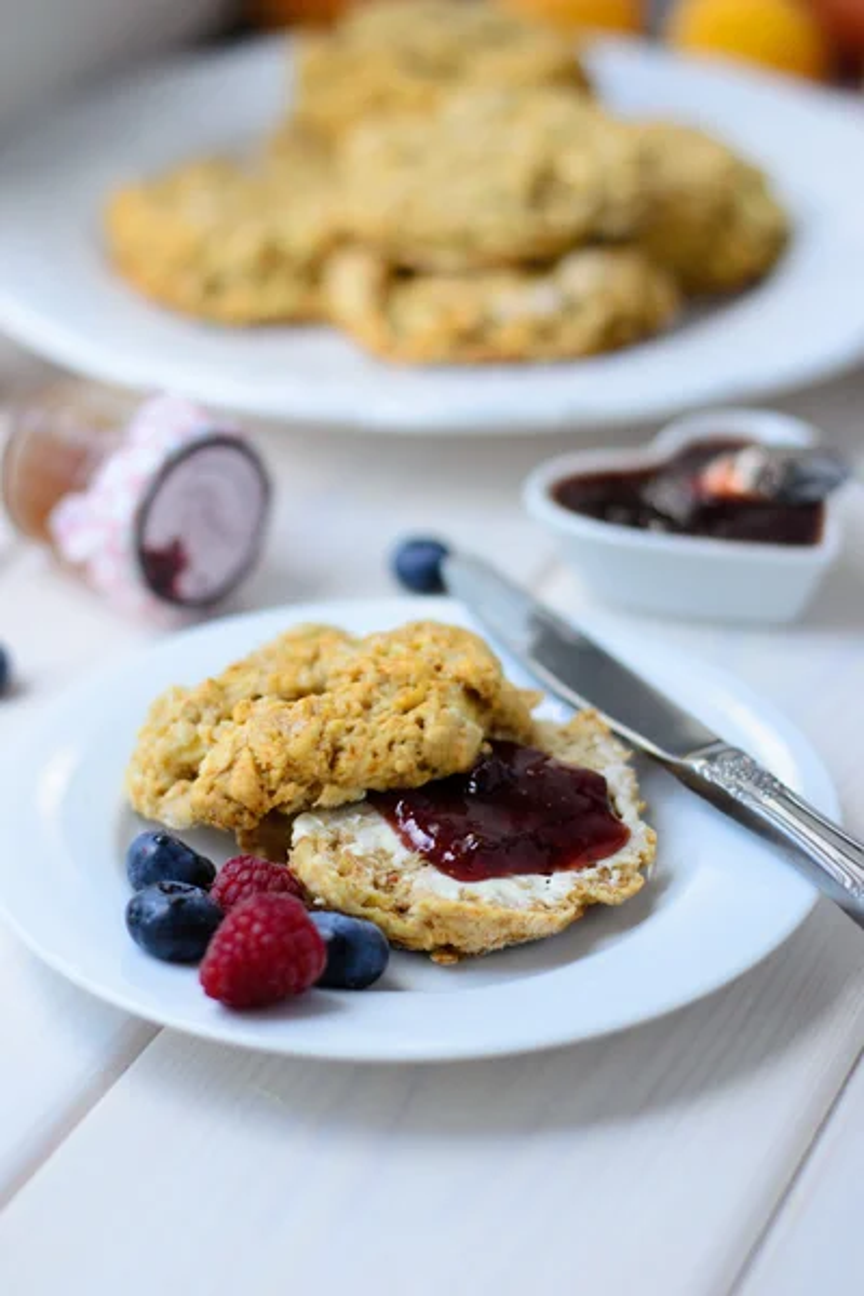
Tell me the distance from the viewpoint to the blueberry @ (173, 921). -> 45.6 cm.
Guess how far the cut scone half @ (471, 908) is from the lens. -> 46.0 cm.
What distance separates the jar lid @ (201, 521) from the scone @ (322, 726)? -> 13.6 cm.
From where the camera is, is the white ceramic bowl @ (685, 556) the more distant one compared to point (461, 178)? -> No.
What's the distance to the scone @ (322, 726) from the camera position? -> 48.2 cm.
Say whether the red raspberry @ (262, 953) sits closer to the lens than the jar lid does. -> Yes.
